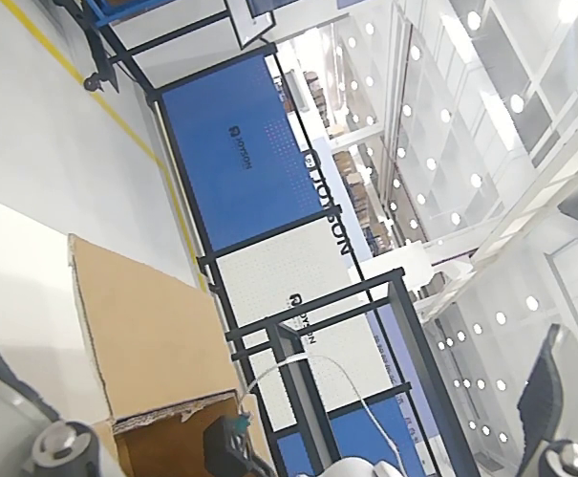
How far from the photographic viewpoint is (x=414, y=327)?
3.549 ft

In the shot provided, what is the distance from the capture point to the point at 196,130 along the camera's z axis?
397.7cm

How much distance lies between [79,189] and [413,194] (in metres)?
4.238

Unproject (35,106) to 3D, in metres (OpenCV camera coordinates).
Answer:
(-1.111, -0.574, 2.173)

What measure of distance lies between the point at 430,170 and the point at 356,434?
365.3cm

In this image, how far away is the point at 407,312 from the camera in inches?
43.01

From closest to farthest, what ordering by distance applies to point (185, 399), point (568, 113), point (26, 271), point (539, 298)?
point (185, 399)
point (26, 271)
point (568, 113)
point (539, 298)

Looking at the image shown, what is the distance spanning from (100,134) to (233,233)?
3.971 feet

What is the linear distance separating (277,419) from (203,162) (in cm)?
210.3

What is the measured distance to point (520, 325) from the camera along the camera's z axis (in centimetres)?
575.5

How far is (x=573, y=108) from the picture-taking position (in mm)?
4654

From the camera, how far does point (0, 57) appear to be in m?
2.043

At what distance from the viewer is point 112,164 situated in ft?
9.108

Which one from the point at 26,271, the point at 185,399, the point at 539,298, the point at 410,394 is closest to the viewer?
the point at 185,399

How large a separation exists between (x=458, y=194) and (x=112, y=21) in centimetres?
405.1

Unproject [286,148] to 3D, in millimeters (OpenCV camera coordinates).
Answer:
(-18, -702, 3792)

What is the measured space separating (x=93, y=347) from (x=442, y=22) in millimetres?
5431

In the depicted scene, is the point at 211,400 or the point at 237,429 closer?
the point at 237,429

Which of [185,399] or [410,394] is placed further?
[410,394]

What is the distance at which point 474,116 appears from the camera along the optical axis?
529.7 cm

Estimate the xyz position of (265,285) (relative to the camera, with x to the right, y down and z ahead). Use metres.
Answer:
(-0.181, 0.356, 3.501)

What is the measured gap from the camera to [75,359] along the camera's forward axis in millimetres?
538

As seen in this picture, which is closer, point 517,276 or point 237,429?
point 237,429
